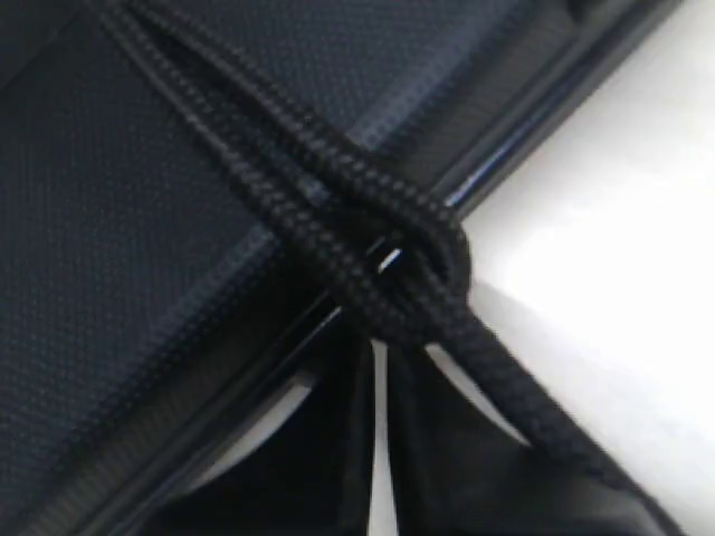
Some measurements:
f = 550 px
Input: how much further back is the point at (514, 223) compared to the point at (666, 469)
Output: 23 mm more distance.
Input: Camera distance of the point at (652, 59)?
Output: That's 140 mm.
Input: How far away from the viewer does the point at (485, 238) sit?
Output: It's roughly 140 mm from the lens.
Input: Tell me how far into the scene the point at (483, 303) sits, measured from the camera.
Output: Roughly 136 mm.
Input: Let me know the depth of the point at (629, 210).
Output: It's roughly 132 mm from the lens.
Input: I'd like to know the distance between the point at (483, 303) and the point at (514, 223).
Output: My estimate is 22 mm.
